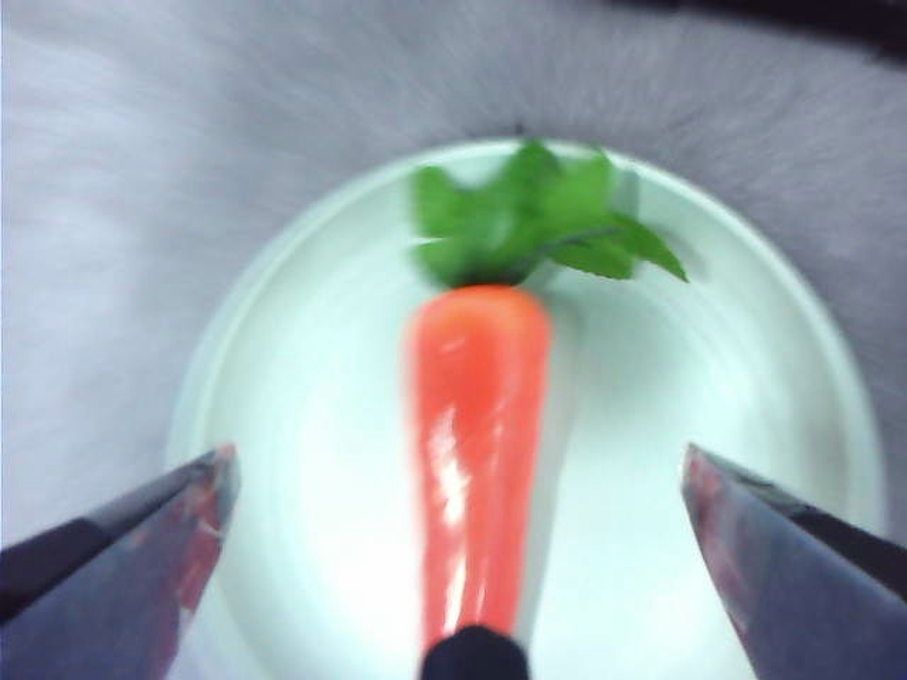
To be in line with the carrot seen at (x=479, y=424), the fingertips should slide 4mm to the right.
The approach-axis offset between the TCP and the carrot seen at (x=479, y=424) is 38mm.
